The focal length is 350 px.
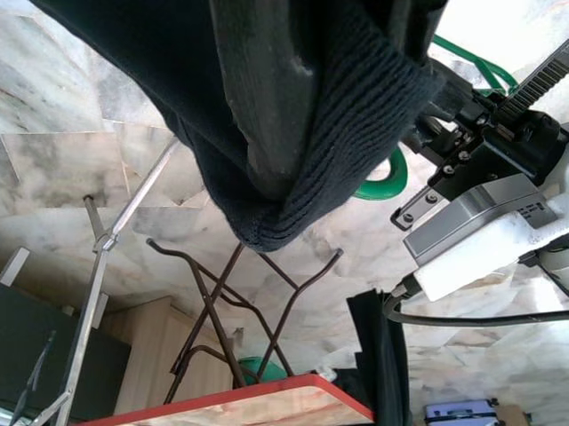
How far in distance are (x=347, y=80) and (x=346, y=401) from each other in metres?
0.635

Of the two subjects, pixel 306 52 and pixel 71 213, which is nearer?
pixel 306 52

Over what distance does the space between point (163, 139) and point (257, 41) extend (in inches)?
40.11

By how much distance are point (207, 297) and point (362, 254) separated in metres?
0.680

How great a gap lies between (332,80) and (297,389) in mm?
601

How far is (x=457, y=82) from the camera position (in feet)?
0.663

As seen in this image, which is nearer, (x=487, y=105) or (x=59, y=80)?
(x=487, y=105)

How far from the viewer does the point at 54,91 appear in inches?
35.41

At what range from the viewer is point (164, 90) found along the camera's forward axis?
11.2cm

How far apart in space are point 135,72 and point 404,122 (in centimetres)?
8.9

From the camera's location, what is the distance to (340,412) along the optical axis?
65.5 cm

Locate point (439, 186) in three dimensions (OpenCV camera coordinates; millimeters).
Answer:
(96, -22, 218)

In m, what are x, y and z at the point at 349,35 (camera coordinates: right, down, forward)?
(0.013, -0.036, 0.068)

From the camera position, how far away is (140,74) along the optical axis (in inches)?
4.53

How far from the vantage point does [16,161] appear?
41.55 inches

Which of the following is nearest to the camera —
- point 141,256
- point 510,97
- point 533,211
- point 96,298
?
point 533,211

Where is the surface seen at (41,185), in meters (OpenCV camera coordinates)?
(-0.782, -0.119, 1.123)

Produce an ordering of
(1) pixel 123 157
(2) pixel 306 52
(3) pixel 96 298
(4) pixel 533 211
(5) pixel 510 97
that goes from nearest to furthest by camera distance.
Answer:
1. (2) pixel 306 52
2. (4) pixel 533 211
3. (5) pixel 510 97
4. (3) pixel 96 298
5. (1) pixel 123 157

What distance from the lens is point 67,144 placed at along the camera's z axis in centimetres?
101.4

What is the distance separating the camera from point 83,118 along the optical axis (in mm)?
957

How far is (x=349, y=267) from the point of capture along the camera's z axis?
5.041 feet

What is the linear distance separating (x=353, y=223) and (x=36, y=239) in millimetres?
1195

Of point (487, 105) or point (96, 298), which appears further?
point (96, 298)
